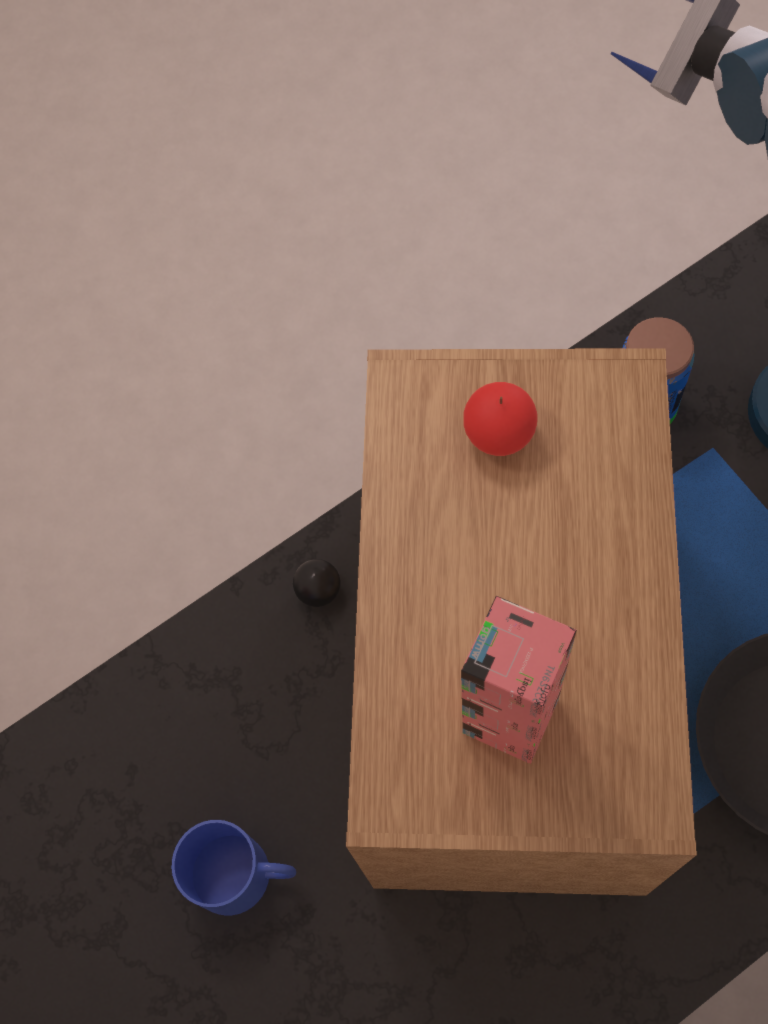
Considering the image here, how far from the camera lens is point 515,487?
119.4 cm

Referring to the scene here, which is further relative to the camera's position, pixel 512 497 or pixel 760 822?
pixel 760 822

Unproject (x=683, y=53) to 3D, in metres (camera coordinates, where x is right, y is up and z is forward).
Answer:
(0.361, 0.553, 1.514)

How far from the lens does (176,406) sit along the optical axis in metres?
2.580

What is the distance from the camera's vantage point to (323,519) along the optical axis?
155.3 cm

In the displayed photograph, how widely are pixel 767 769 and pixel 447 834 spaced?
494 mm

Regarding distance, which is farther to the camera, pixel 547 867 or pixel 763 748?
pixel 763 748

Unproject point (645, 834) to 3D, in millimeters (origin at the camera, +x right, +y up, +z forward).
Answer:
(222, -273, 1064)

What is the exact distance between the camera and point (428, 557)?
3.847ft

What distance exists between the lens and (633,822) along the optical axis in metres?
1.068

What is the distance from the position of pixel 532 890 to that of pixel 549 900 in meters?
0.030

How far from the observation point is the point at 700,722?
1386 mm

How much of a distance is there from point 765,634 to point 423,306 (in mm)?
1389

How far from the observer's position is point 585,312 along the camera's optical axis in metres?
2.603

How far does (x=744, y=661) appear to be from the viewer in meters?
1.426

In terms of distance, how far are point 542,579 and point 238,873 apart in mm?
514

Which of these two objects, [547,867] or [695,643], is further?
[695,643]
